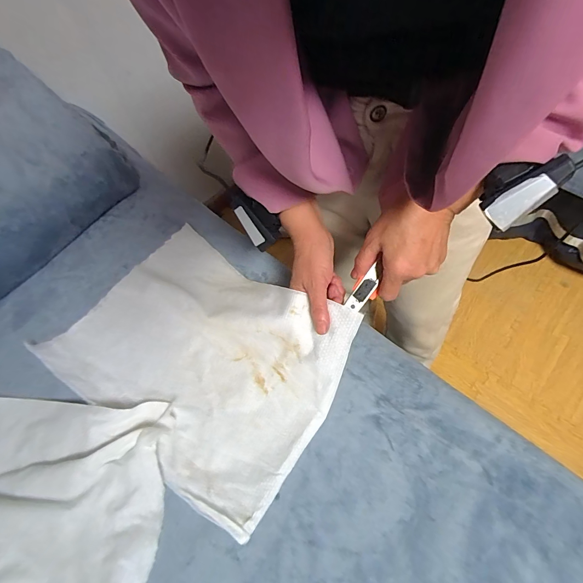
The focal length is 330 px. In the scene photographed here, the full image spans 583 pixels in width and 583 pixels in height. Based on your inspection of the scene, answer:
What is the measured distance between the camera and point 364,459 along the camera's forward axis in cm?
40.3

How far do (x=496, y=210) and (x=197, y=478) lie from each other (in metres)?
0.426

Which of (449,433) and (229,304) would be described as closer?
(449,433)

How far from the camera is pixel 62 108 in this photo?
552 millimetres

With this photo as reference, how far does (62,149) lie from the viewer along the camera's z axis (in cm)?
53.8

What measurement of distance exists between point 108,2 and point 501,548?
1270mm

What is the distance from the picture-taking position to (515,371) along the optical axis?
1.000 metres

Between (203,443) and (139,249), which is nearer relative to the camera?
(203,443)

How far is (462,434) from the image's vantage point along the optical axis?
1.318 feet

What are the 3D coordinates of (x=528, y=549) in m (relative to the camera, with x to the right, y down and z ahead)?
(0.242, 0.263, 0.340)

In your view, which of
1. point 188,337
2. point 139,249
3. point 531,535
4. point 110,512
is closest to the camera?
point 531,535

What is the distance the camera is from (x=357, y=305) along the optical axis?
398 mm

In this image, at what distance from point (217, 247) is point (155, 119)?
0.762m

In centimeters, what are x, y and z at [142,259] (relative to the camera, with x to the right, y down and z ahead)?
(-24.9, -5.3, 55.7)

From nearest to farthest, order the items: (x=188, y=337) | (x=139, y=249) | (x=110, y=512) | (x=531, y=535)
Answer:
(x=531, y=535)
(x=110, y=512)
(x=188, y=337)
(x=139, y=249)

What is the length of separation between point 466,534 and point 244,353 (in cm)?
32.5

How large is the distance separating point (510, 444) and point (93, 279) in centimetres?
63.2

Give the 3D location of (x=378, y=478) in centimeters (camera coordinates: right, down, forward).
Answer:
(10.2, 21.9, 39.0)

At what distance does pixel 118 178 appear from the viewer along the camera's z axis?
0.584 meters

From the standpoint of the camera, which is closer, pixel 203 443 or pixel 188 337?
pixel 203 443

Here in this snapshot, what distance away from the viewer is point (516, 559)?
0.338m

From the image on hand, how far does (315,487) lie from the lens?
38.9cm

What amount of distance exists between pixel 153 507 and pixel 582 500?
478 millimetres
